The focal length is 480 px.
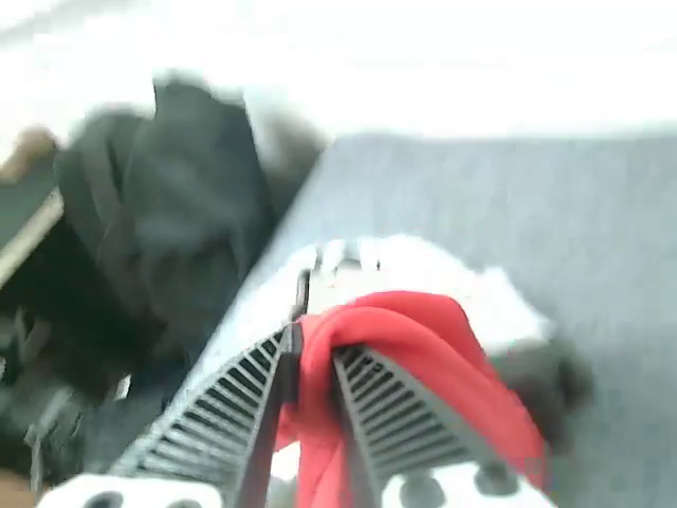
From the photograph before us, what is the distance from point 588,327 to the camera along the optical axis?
0.354 m

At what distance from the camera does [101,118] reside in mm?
592

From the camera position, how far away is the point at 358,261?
349 mm

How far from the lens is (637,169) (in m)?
0.409

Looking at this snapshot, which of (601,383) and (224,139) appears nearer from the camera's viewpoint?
(601,383)

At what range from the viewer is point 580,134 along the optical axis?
454 millimetres

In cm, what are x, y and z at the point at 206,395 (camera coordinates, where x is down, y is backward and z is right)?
(2.9, -10.0, -2.7)

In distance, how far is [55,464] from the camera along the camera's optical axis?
1442 mm

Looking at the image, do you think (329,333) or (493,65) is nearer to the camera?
(329,333)

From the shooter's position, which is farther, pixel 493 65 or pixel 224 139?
pixel 224 139

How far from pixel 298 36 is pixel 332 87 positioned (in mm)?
73

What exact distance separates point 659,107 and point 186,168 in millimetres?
482

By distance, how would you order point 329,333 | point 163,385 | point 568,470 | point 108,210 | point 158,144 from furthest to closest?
point 163,385 → point 108,210 → point 158,144 → point 568,470 → point 329,333

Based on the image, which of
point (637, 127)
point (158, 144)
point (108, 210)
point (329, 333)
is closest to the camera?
point (329, 333)

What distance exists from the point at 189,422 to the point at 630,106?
48.4cm

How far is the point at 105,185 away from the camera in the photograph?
603 millimetres

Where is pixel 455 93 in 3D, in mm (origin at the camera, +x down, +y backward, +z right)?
(-173, -511, 127)

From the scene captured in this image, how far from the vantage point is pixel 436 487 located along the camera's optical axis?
73 mm

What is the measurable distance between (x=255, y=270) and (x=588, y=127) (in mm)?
373

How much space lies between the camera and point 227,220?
559mm

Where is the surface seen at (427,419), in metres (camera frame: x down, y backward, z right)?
(0.032, -0.092, 0.018)

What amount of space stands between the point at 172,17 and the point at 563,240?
52.2 cm

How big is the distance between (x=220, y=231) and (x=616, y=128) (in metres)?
0.423
